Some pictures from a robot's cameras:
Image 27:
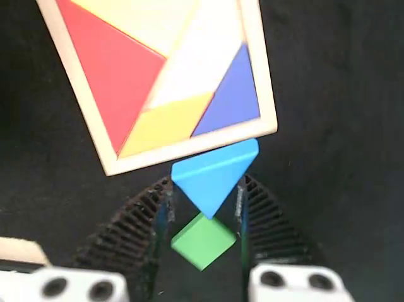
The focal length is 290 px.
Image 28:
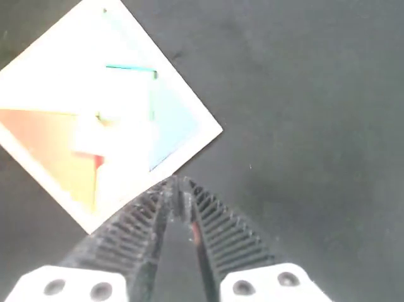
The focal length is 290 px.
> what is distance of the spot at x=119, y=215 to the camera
about 4 inches
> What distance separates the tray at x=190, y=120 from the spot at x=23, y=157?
about 4 inches
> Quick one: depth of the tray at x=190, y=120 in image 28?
about 8 inches
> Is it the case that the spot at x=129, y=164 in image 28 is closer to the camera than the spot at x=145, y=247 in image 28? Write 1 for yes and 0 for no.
0
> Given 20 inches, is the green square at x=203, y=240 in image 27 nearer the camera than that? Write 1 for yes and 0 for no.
1
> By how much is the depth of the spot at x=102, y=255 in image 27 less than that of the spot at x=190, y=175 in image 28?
5 inches
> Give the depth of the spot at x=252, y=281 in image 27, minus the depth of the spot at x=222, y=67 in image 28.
-5 inches
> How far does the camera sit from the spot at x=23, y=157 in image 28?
about 8 inches
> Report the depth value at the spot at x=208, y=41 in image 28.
about 8 inches
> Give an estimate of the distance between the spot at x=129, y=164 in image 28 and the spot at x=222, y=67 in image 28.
about 4 inches
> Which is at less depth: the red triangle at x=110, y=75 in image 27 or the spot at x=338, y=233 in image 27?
the red triangle at x=110, y=75 in image 27
